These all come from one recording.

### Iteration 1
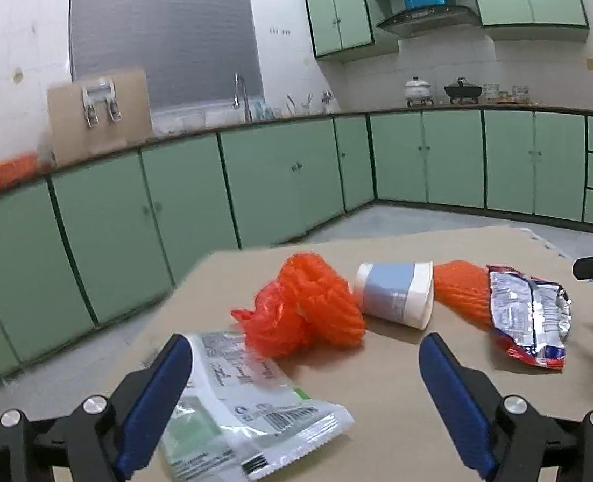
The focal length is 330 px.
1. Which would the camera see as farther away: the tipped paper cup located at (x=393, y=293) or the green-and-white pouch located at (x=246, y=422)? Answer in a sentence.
It's the tipped paper cup.
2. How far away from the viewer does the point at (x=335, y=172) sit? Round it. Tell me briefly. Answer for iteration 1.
Depth: 2.3 m.
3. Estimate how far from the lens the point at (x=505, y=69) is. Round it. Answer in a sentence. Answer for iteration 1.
The camera is 1.9 m from the point at (x=505, y=69).

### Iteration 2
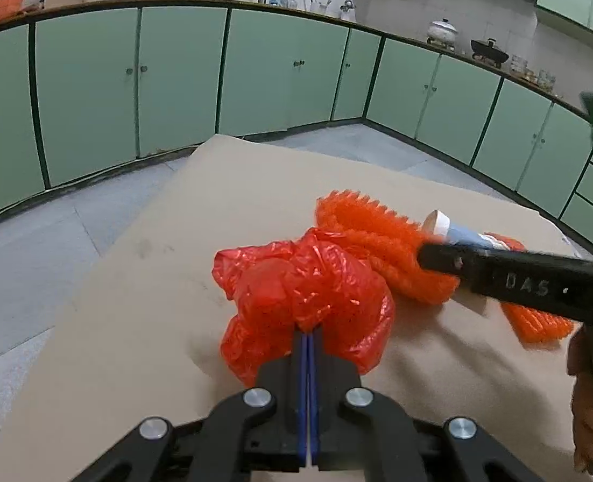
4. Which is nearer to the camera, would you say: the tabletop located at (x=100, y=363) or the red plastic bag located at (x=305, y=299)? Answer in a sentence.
It's the red plastic bag.

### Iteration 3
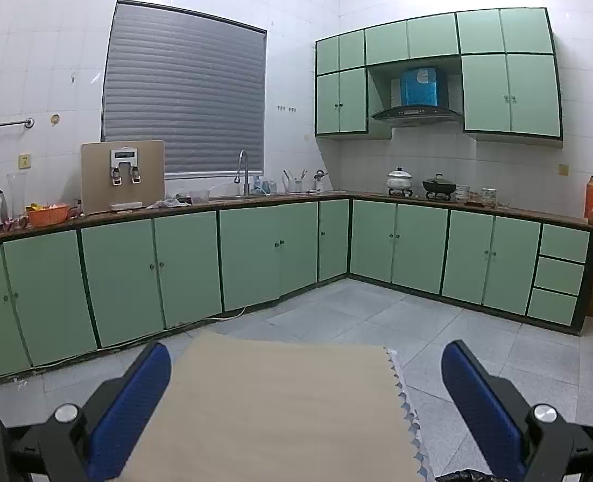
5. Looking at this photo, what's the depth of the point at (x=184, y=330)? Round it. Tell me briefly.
2.0 m from the camera.
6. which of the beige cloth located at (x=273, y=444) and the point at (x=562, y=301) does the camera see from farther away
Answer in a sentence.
That would be the point at (x=562, y=301).
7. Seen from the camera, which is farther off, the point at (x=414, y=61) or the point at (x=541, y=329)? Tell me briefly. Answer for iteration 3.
Probably the point at (x=414, y=61).
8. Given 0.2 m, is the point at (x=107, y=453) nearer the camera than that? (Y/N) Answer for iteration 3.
Y
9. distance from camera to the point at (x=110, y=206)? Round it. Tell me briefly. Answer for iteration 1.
Somewhere near 1.3 m.
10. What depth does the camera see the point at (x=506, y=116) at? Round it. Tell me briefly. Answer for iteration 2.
1.7 m, roughly.
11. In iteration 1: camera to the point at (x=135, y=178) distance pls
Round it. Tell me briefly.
Approximately 1.3 m.
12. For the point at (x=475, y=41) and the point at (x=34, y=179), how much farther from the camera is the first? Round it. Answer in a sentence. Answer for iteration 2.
That's about 0.8 m.
